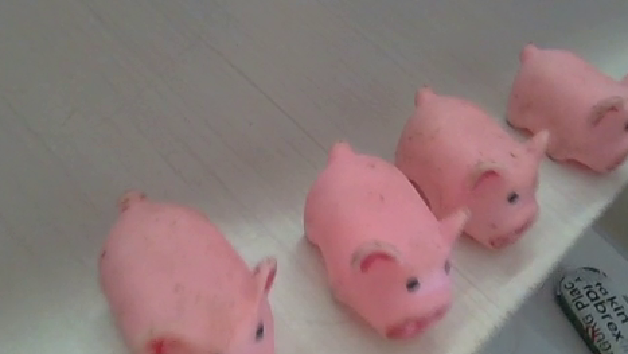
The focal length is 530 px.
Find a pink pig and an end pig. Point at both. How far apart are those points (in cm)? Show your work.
Pink pig: at (190, 304), depth ≈ 10.2 cm
End pig: at (586, 109), depth ≈ 16.8 cm
Difference across the image ≈ 12.5 cm
Depth difference = 16.8 − 10.2 = 6.6 cm
Straight-line distance = √(difference across the image² + depth difference²) = √(12.5² + 6.6²) = 14.1 cm
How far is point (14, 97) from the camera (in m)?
0.157
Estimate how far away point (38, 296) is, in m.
0.125
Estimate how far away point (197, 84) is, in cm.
17.5
